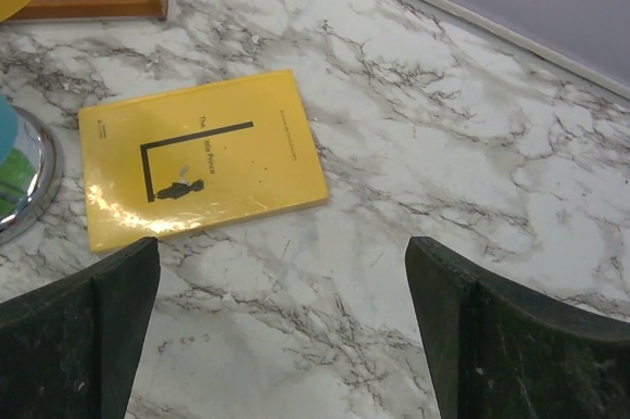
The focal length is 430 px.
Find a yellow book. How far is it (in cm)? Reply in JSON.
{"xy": [201, 157], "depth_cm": 40.2}
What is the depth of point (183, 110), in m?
0.42
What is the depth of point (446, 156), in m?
0.43
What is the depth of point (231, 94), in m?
0.43
